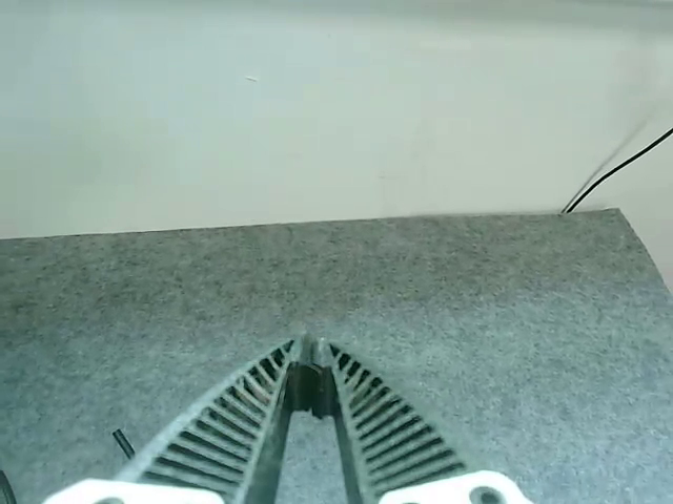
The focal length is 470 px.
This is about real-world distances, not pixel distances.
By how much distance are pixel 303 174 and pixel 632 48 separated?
263 millimetres

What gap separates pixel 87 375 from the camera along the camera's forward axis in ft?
1.11

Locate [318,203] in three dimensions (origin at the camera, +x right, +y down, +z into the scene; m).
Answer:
(-0.029, -0.044, 0.423)

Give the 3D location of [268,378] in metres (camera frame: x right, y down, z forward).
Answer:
(-0.019, 0.029, 0.110)

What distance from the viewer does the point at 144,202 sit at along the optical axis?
1.275 feet

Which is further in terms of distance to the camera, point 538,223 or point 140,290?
point 538,223

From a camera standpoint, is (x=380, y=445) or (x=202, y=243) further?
(x=202, y=243)

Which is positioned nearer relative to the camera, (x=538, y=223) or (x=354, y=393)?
(x=354, y=393)

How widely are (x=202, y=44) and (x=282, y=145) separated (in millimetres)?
94

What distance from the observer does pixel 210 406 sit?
97 millimetres

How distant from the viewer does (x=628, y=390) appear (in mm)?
379

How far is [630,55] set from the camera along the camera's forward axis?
350mm

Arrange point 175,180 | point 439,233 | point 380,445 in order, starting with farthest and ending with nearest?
point 439,233 → point 175,180 → point 380,445

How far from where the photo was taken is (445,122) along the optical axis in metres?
0.37

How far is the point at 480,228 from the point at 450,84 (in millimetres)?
162

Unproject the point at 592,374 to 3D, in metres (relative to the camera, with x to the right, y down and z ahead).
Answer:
(0.195, 0.098, 0.384)

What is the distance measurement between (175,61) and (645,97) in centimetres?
35.9

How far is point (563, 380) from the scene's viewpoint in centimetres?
37.9

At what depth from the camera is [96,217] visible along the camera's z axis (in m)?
0.39

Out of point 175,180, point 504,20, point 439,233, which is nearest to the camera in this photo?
point 504,20

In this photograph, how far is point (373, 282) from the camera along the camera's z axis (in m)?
0.41

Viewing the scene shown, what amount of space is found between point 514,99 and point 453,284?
159 mm

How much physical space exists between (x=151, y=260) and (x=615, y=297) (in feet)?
1.34
